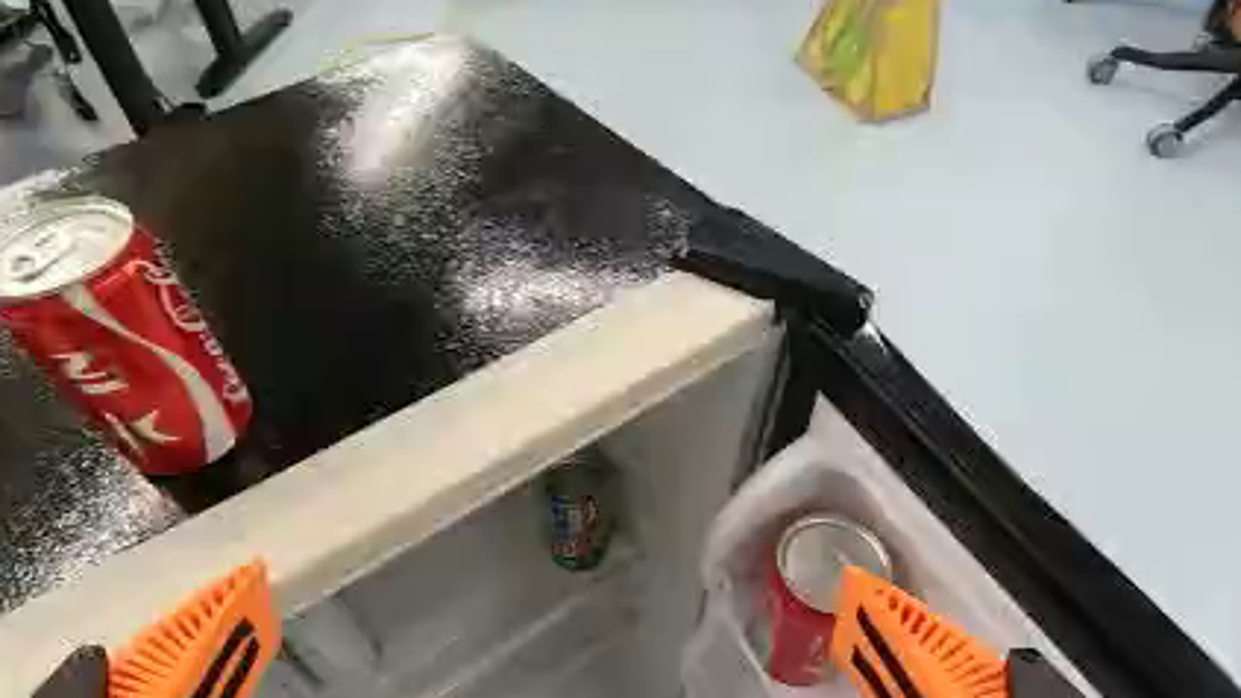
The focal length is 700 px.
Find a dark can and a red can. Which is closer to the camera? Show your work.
Dark can: at (582, 488), depth: about 62.0 cm
Red can: at (80, 285), depth: about 23.3 cm
Comparison: 23.3 < 62.0
Answer: red can
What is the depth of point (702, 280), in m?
0.361
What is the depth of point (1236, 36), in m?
1.975
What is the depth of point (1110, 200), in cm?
165.1
